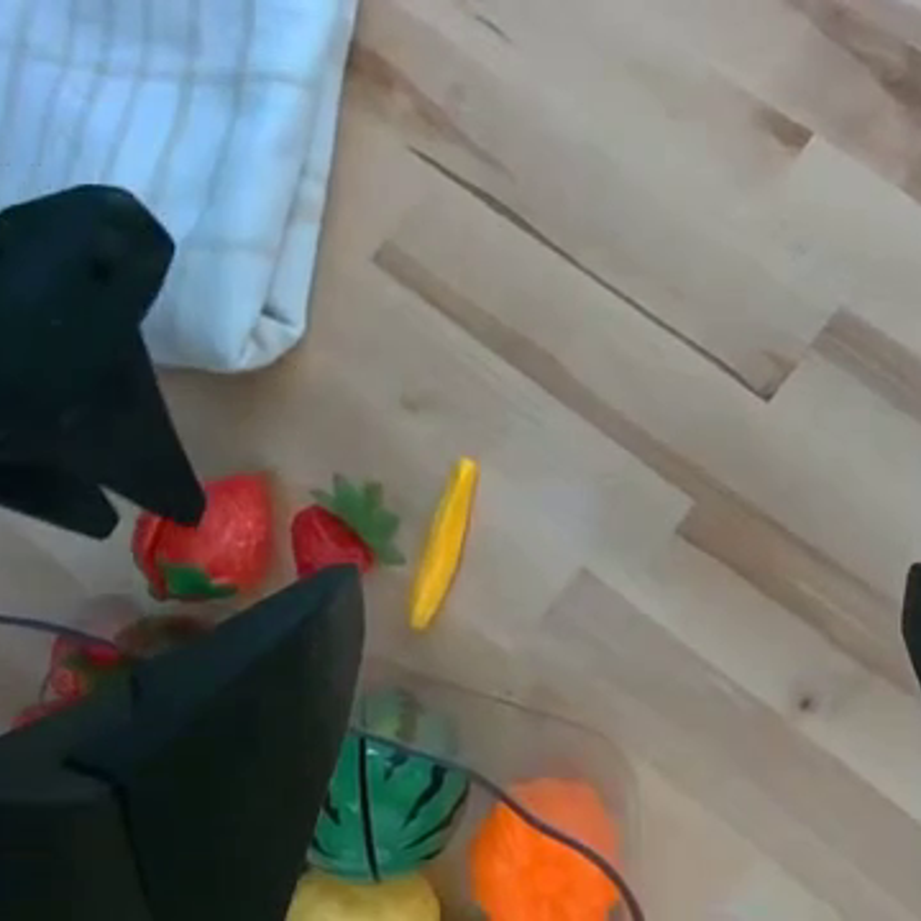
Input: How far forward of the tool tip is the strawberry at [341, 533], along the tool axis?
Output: 6.9 in.
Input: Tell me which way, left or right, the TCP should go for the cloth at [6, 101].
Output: Left.
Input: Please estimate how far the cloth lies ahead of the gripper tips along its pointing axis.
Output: 10.1 in.
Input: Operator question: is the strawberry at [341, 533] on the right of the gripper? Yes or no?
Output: No.
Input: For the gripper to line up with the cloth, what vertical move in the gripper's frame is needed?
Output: Up 2.9 in.
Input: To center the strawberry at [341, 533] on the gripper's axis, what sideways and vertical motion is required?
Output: Left 3.8 in and down 3.0 in.
